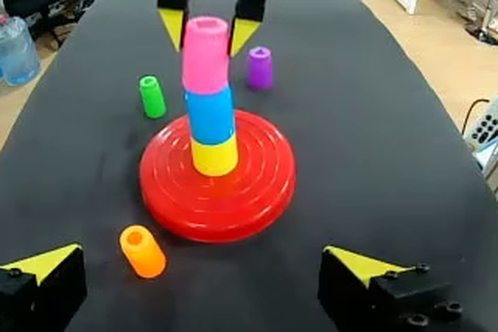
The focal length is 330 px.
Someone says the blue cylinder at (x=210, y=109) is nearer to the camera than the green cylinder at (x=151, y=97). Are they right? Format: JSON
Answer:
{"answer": "yes"}
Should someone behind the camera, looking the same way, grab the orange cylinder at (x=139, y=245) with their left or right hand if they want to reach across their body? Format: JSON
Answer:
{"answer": "right"}
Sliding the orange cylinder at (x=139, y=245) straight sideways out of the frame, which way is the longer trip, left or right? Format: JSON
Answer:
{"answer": "right"}
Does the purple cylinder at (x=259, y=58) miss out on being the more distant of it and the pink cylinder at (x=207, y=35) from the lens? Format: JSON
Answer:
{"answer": "no"}
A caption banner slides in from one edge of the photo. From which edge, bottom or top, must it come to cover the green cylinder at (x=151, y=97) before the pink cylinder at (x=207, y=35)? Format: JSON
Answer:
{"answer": "bottom"}
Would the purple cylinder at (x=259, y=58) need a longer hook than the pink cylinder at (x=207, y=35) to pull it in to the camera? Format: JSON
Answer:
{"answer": "yes"}
